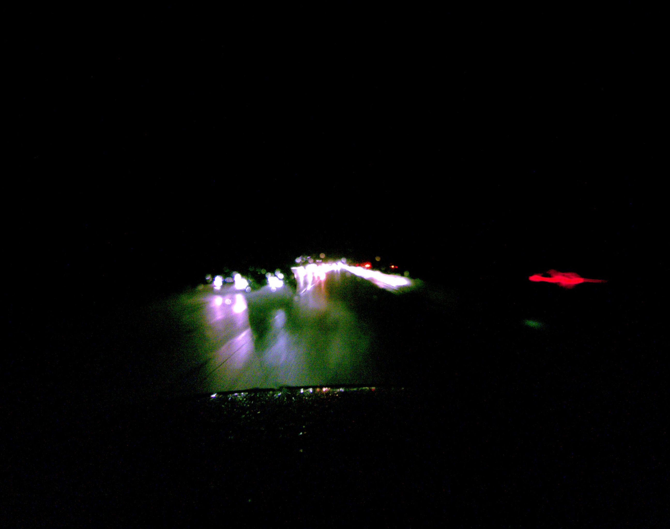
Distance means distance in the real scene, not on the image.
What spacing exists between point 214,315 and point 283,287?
287cm

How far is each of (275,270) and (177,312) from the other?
4.46 metres

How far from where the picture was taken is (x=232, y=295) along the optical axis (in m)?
14.1

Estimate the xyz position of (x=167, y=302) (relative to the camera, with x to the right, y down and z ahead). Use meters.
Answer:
(-8.46, 1.79, 11.79)

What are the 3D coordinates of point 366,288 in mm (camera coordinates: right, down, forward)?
(1980, 1394, 15475)

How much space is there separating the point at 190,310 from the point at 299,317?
5.05 meters

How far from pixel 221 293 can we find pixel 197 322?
7.59 m

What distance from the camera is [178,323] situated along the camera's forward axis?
286 inches

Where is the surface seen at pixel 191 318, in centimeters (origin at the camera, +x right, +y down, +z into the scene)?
(-500, 175, 809)

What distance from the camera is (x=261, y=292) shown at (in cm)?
997

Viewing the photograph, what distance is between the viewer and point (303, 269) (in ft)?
187

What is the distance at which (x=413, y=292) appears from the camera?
917 centimetres

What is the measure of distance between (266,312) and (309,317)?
307cm

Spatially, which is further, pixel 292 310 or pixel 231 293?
pixel 231 293

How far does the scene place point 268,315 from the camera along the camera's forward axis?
8.13 m

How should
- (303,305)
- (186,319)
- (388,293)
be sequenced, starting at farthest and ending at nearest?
(388,293) → (303,305) → (186,319)

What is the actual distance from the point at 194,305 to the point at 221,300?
4.58ft

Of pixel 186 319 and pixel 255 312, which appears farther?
pixel 255 312

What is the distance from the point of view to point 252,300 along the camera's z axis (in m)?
9.82

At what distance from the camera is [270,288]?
10026mm

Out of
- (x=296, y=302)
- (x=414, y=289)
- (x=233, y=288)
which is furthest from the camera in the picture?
(x=233, y=288)

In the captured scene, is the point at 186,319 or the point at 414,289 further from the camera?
the point at 414,289

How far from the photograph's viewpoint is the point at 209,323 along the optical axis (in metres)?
7.21
